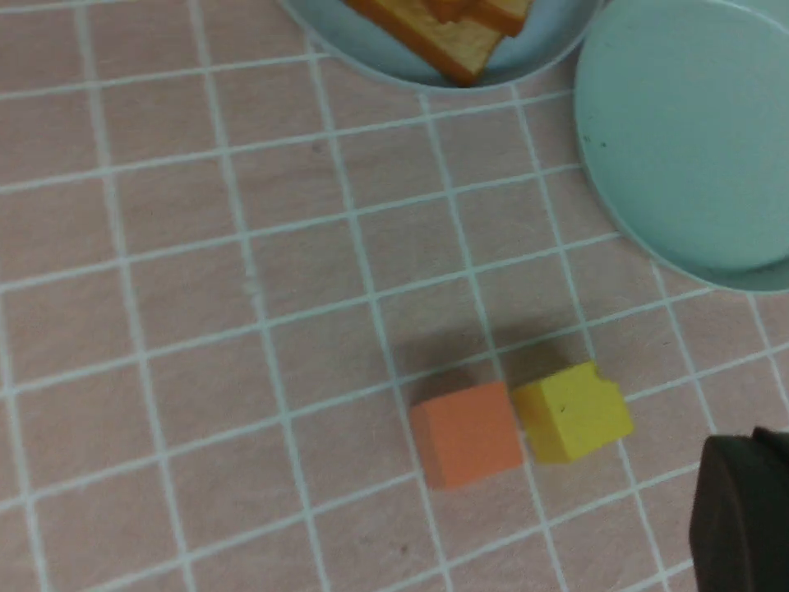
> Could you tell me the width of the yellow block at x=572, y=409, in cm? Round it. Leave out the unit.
4
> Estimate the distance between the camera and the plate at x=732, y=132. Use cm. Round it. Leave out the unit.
41
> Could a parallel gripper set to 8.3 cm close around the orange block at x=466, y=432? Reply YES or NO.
YES
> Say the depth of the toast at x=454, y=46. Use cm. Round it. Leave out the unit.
35
